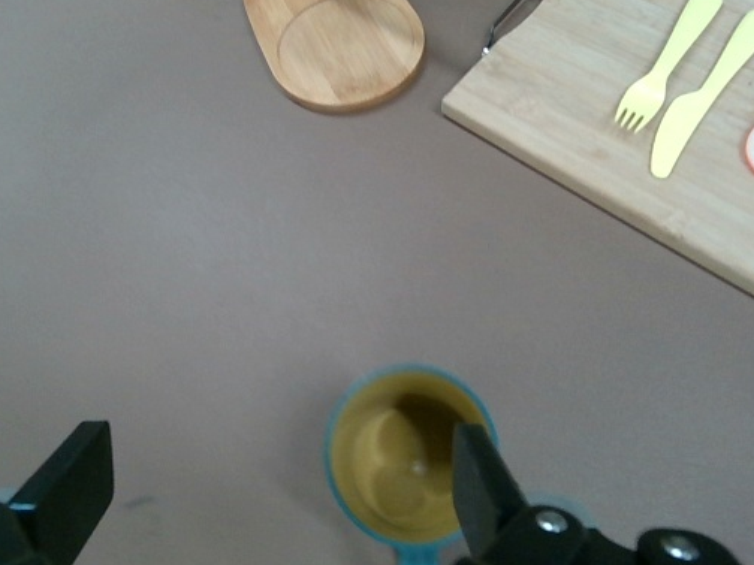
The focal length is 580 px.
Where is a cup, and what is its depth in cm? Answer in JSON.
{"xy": [389, 444], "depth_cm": 30.5}
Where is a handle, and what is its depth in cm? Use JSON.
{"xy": [419, 564], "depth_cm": 26.0}
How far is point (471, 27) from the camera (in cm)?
50.5
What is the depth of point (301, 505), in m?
0.358
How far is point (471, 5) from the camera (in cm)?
51.6
